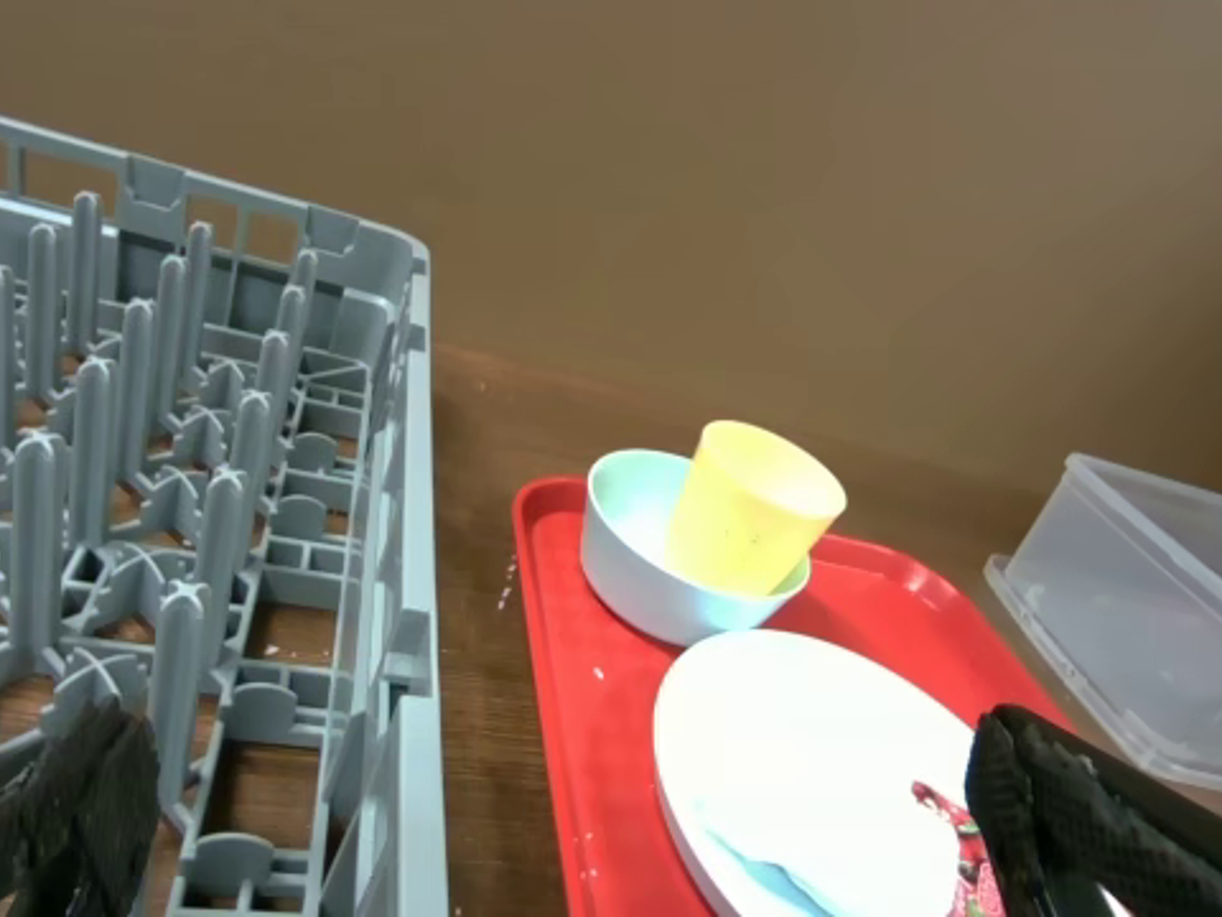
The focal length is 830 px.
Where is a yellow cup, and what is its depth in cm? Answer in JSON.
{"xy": [762, 497], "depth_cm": 36.7}
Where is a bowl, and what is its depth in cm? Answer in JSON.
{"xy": [660, 602], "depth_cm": 37.8}
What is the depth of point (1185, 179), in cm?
62.3
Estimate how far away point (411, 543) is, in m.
0.239
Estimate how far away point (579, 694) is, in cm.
35.3
